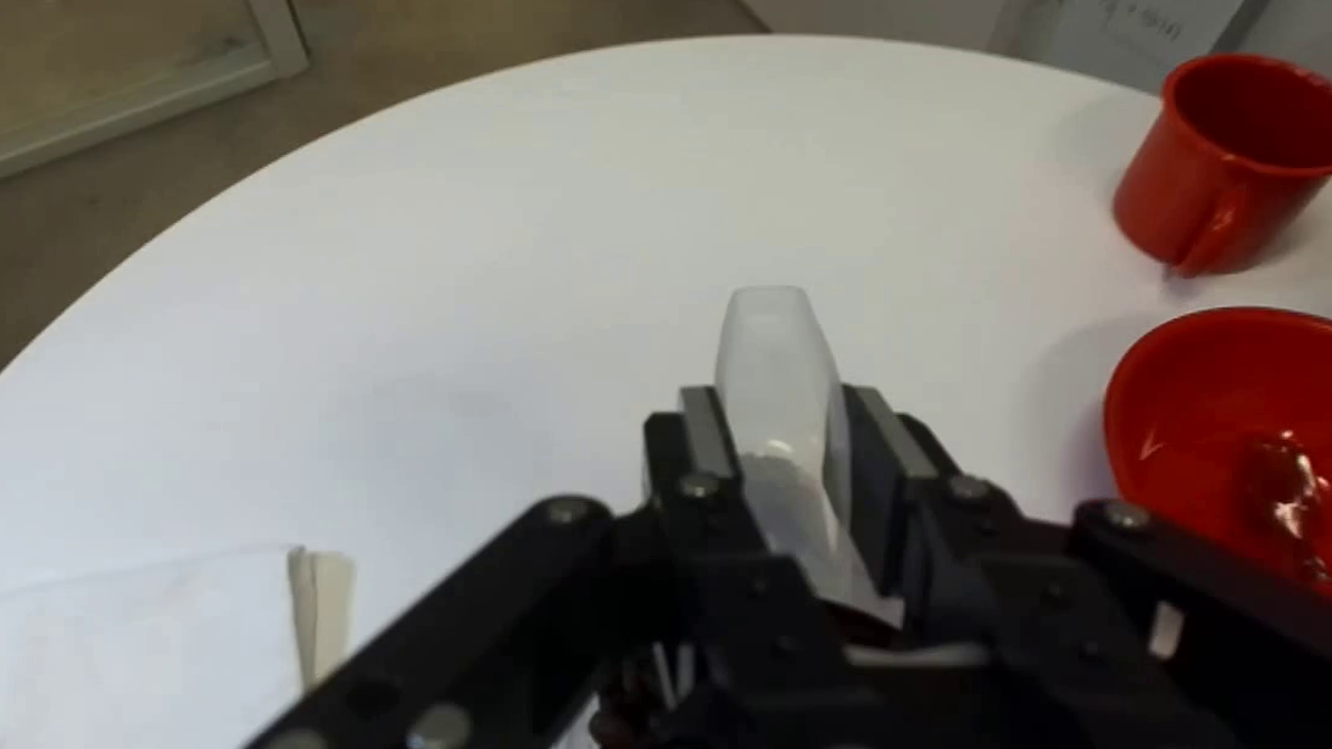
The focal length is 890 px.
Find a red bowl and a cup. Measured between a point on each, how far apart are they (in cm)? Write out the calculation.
Red bowl: pixel (1241, 375), depth ≈ 39.4 cm
Cup: pixel (1263, 129), depth ≈ 45.2 cm
Gap in the image plane ≈ 13.4 cm
Depth gap = 45.2 - 39.4 = 5.8 cm
Total distance = √(gap in the image plane² + depth gap²) = √(13.4² + 5.8²) = 14.6 cm
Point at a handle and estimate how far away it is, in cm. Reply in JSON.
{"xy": [1203, 251], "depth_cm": 45.1}
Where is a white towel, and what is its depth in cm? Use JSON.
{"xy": [131, 668], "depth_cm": 38.1}
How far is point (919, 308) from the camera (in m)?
0.474
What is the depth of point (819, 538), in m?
0.157
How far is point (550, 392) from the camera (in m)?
0.455
